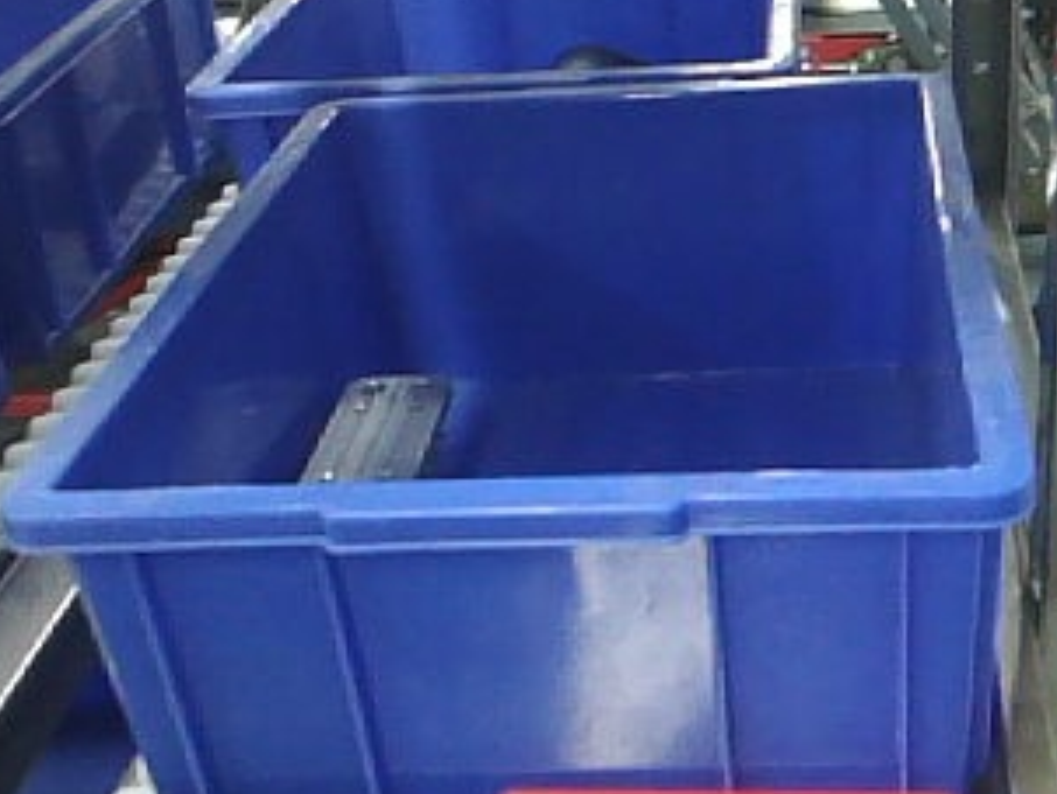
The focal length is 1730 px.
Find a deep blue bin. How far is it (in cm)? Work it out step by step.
Position in the image: (698, 554)
Edge pixels: (20, 480), (1027, 431)
Apparent size = sqrt((1027 - 20)^2 + (480 - 431)^2) = 1008 px
Actual size: about 33.9 cm
Depth = focal length * actual size / apparent size = 1730 * 33.9 / 1008 = 58.2 cm
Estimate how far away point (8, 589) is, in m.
0.818
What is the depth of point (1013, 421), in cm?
58.2
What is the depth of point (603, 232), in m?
0.937
